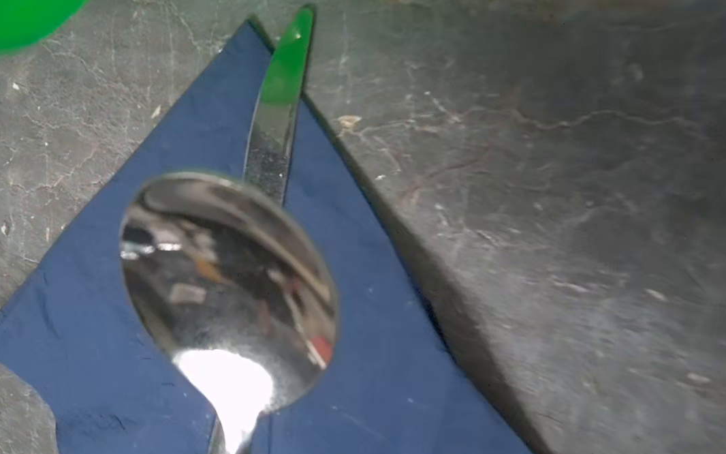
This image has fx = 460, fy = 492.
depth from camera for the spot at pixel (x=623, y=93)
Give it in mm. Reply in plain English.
The camera is separated from the spot at pixel (x=623, y=93) by 144 millimetres.
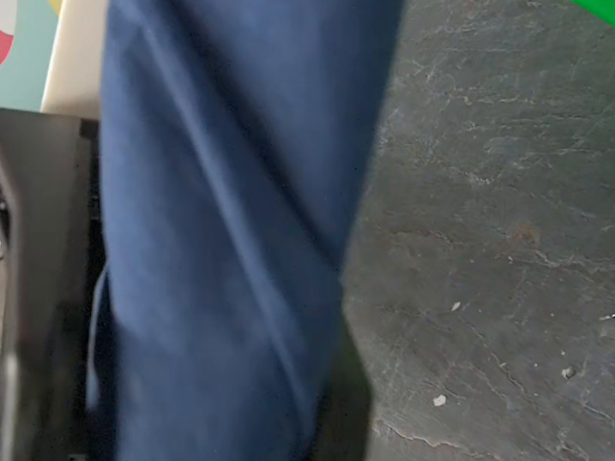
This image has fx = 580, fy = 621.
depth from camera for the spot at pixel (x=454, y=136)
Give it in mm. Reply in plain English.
The camera is separated from the spot at pixel (x=454, y=136) by 492 millimetres.
